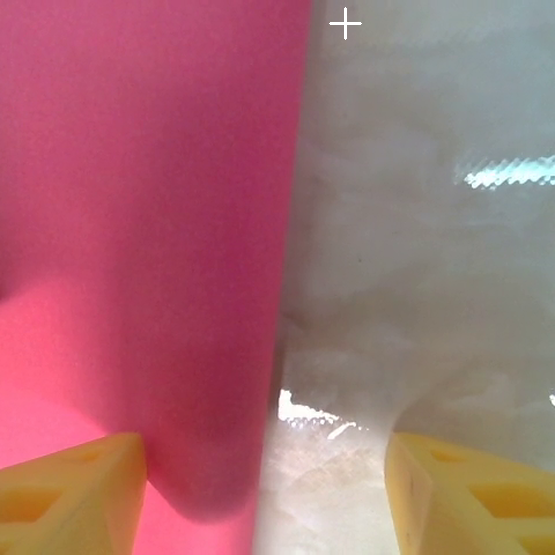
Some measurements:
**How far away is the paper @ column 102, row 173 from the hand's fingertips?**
6.4 centimetres.

